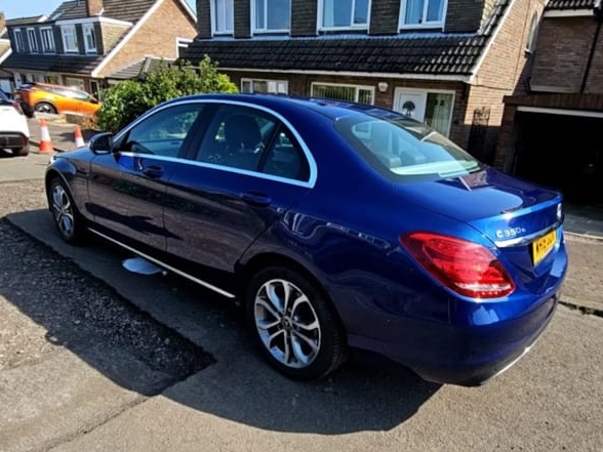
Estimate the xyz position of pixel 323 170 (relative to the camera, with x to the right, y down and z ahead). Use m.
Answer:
(0.13, -0.33, 2.54)

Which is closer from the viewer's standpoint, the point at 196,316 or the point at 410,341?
the point at 410,341

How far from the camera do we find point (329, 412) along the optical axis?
250 centimetres

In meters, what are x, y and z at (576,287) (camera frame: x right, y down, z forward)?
(2.72, 0.61, 4.23)

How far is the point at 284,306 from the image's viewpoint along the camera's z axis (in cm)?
273

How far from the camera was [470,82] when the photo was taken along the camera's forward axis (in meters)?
9.27

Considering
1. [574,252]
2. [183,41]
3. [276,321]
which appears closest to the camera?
[276,321]

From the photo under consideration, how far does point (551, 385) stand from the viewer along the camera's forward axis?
2789mm

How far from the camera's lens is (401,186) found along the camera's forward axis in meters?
2.36

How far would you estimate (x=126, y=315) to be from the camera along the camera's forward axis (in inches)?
133

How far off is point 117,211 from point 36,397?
178 centimetres

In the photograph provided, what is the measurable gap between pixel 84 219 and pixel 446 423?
3813 mm

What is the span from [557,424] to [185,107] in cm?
346

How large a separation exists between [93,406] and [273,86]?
12121 mm

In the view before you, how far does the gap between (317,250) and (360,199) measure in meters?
0.37

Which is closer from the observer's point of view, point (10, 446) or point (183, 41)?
point (10, 446)

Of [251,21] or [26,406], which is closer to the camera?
[26,406]

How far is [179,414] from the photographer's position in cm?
243

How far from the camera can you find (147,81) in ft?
33.8

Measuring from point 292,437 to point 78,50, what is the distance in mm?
30364

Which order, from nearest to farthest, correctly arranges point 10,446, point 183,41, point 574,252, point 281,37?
point 10,446
point 574,252
point 281,37
point 183,41

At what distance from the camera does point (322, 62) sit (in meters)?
11.7

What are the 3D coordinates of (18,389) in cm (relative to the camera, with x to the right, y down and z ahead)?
(-167, 97, 256)
